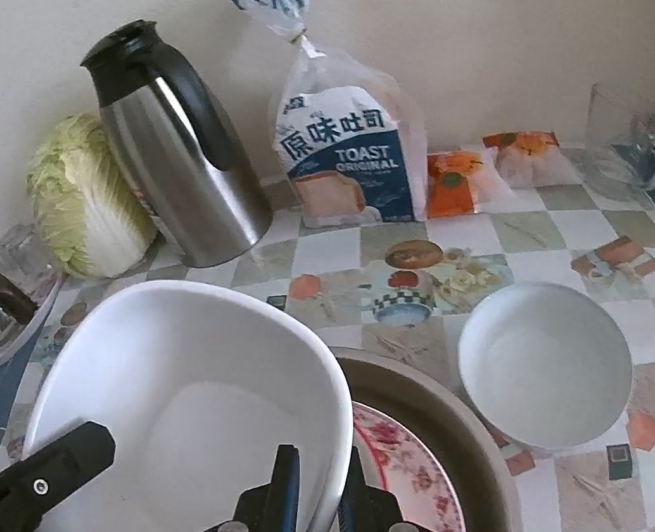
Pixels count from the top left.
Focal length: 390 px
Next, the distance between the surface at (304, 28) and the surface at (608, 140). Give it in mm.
My estimate is 337 mm.

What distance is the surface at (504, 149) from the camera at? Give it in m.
Somewhere near 0.390 m.

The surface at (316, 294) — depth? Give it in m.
It's roughly 0.349 m from the lens.

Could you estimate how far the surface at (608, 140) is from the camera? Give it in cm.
I'd say 33.8 cm.

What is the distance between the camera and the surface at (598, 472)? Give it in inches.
7.2 in.

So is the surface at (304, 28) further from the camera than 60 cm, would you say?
Nope

